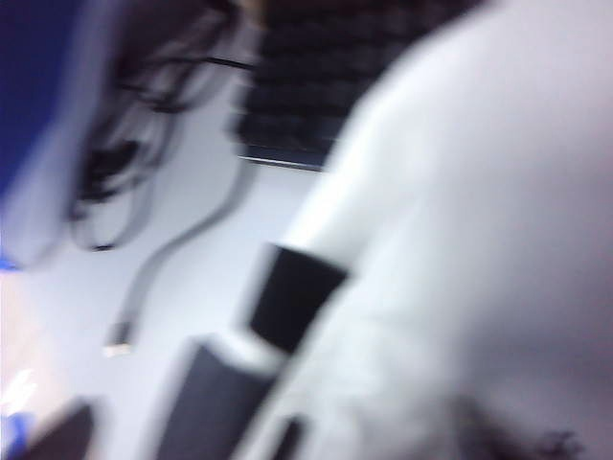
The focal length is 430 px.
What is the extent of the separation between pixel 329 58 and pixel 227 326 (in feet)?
0.595

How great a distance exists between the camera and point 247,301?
288 millimetres

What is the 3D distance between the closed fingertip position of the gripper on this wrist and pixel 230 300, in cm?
20.7

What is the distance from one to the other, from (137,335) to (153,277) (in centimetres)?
4.7

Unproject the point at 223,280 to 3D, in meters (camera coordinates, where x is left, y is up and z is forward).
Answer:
(0.062, -0.036, 0.307)

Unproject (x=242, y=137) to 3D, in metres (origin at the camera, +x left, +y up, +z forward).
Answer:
(0.047, 0.062, 0.295)

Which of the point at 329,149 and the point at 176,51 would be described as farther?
the point at 176,51

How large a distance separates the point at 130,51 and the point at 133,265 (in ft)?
0.697

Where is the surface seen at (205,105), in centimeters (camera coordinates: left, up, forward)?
(9.3, 10.8, 38.3)

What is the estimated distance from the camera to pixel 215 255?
31.9 cm

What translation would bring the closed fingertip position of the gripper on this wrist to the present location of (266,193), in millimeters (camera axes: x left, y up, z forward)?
(23, 62, 212)

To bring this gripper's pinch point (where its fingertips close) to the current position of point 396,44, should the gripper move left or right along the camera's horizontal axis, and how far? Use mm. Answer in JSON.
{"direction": "right", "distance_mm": 52}

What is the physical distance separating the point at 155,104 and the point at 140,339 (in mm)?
226

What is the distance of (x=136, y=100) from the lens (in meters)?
0.448

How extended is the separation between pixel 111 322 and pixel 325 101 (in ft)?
0.852

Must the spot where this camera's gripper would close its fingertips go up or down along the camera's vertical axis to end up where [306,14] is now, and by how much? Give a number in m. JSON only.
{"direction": "up", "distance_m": 0.171}

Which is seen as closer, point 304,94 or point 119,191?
point 304,94

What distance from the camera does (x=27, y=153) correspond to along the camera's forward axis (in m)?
0.427

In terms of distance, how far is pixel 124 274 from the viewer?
0.376m

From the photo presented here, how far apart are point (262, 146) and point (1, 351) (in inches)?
15.27

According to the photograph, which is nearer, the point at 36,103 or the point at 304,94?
the point at 304,94

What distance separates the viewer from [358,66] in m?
0.239

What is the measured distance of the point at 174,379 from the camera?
0.306 m

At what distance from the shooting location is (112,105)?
443 mm

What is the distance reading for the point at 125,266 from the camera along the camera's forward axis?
1.246ft
